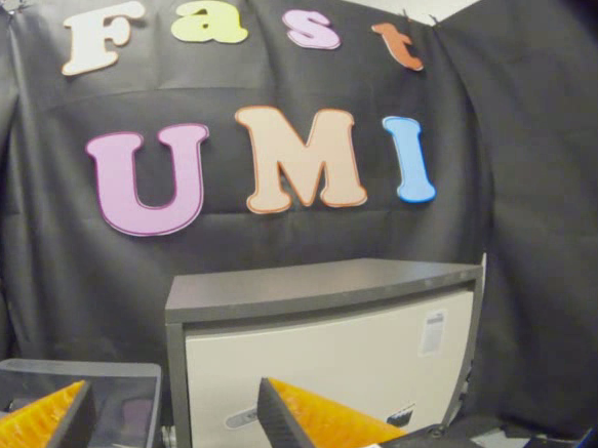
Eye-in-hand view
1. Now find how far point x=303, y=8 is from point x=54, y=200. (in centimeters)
It comes to 104.9 centimeters.
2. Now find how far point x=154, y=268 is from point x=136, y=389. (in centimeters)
It comes to 36.4 centimeters.
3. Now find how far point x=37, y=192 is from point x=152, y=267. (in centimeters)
It comes to 37.0 centimeters.
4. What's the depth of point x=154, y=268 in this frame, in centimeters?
It's 74.0 centimeters away.
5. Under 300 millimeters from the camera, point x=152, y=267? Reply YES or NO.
NO
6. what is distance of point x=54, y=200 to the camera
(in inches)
It's 25.9 inches away.
